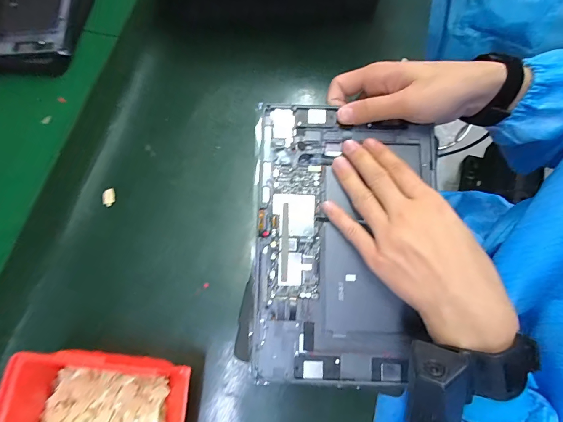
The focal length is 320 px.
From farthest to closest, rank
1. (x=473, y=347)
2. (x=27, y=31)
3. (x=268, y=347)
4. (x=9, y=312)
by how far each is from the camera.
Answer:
(x=27, y=31) → (x=9, y=312) → (x=268, y=347) → (x=473, y=347)

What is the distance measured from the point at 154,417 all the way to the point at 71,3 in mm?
487

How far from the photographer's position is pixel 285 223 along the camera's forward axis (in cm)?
30.3

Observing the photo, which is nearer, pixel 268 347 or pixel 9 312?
pixel 268 347

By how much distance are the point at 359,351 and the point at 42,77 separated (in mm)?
474

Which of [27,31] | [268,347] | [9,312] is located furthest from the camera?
[27,31]

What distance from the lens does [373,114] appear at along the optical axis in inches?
11.80

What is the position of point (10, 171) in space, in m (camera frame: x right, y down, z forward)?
(-0.311, -0.045, 0.366)

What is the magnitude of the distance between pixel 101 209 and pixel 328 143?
254 millimetres

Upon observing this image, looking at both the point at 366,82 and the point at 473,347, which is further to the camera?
the point at 366,82

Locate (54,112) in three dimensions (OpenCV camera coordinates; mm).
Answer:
(-275, -120, 387)

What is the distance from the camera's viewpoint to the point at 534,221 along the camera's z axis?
269 millimetres

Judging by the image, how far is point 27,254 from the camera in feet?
1.08

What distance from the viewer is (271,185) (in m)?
0.31

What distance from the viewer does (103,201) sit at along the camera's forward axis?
0.35 metres

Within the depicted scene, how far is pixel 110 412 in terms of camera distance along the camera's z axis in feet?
0.91

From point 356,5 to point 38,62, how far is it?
398mm

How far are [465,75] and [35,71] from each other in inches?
18.77

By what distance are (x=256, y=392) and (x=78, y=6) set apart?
1.649 ft

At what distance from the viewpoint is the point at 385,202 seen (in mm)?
275

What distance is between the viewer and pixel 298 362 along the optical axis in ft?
0.92

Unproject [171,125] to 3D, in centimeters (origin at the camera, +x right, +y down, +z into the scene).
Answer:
(-13.1, -10.2, 38.0)

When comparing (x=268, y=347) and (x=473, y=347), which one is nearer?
(x=473, y=347)
